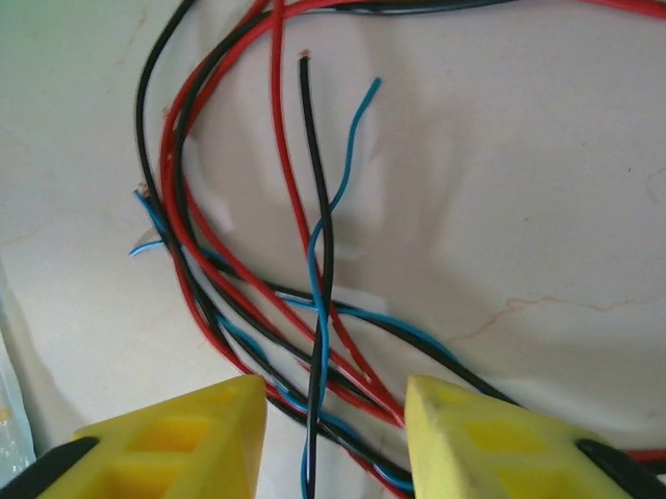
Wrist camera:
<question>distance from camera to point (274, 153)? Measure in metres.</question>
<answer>0.136 metres</answer>
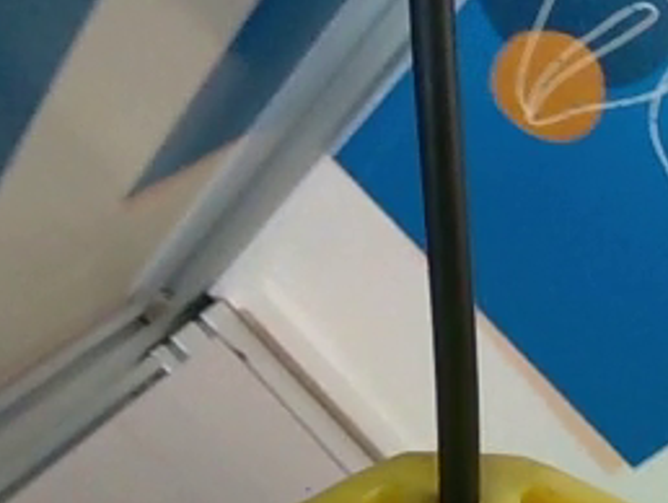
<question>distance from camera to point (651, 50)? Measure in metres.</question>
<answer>0.474 metres</answer>
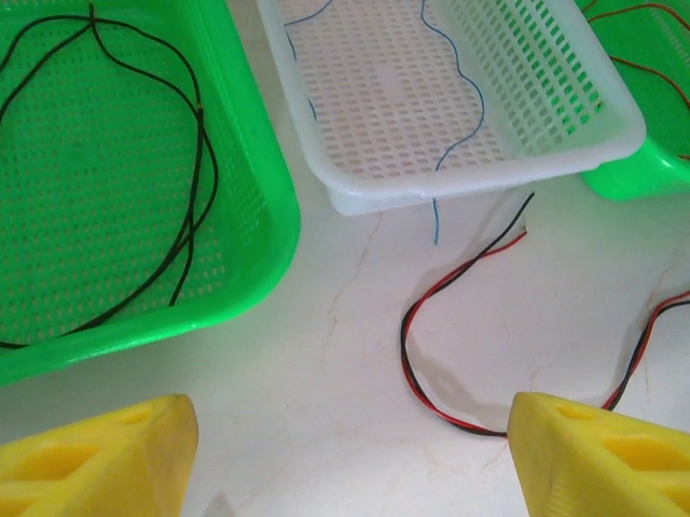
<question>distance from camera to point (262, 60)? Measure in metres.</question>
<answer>0.407 metres</answer>
